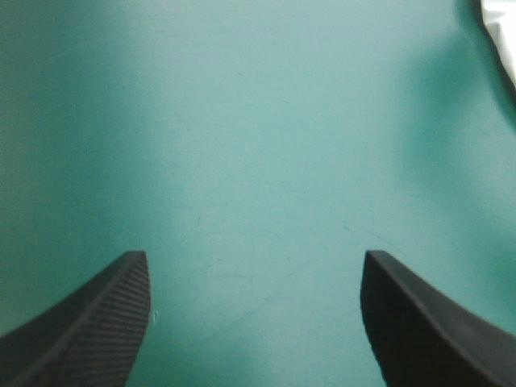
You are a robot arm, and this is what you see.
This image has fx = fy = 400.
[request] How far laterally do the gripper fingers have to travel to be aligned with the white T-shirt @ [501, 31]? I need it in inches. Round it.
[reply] The lateral move that lines the hand up with the white T-shirt @ [501, 31] is 10 in right.
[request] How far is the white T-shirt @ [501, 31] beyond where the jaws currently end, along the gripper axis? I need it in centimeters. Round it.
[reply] Along the gripper's pointing direction, the white T-shirt @ [501, 31] lies ahead of the fingertips by 33 cm.
